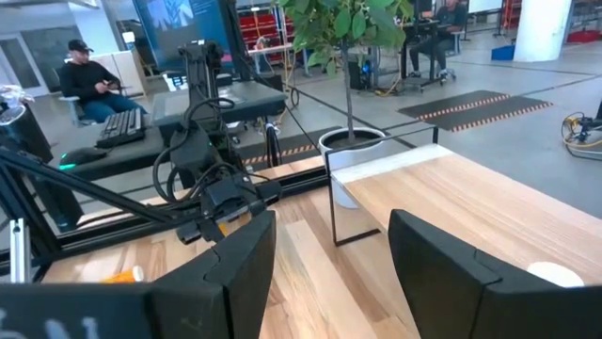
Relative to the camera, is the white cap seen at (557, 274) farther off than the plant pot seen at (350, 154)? no
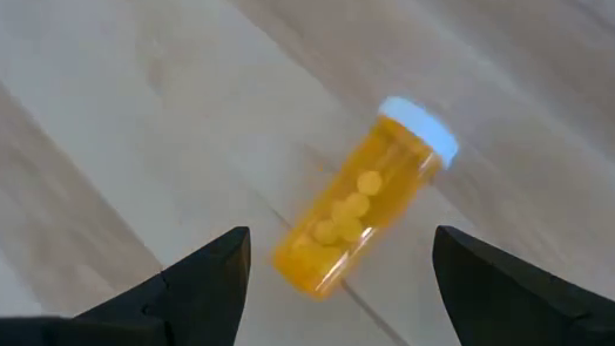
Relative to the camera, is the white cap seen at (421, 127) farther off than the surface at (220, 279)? yes
